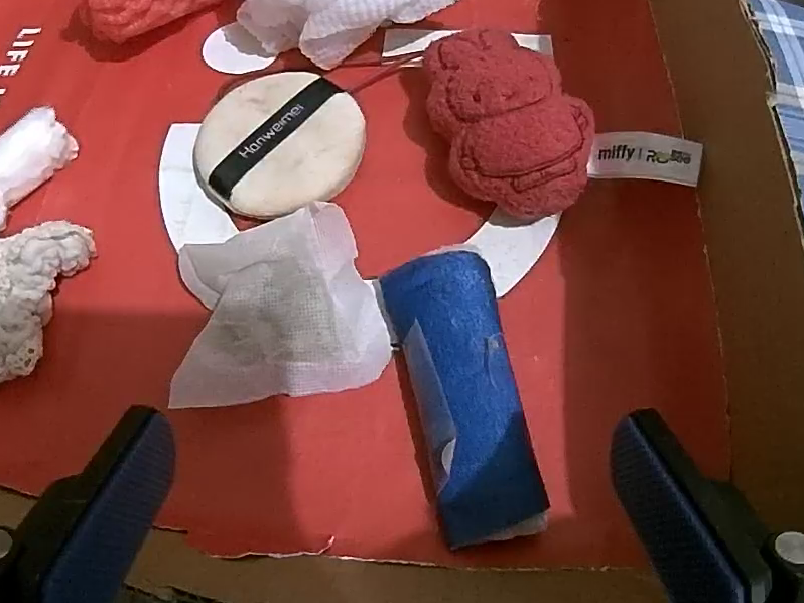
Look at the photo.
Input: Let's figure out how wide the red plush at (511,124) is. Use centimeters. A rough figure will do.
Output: around 4 cm
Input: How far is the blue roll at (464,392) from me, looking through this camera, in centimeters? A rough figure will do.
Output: around 15 cm
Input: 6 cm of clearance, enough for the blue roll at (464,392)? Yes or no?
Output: yes
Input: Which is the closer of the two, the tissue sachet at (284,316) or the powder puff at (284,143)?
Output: the tissue sachet
